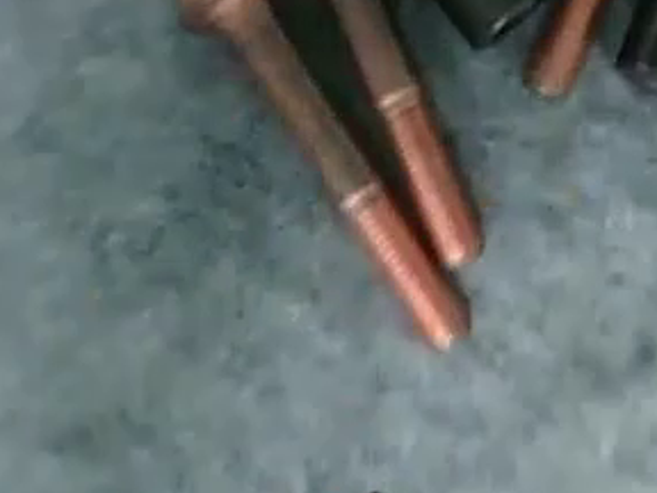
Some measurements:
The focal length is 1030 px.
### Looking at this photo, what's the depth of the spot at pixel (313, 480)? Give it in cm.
Its depth is about 18.1 cm.

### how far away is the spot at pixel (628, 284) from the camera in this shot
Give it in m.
Looks like 0.173 m.

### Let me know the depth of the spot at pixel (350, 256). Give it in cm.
Roughly 17.8 cm from the viewpoint.

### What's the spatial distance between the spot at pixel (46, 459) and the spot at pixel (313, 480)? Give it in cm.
Roughly 4.6 cm in a straight line.

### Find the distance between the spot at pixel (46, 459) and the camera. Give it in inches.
I'd estimate 7.3 in.

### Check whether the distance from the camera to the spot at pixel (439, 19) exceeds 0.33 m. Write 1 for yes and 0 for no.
0

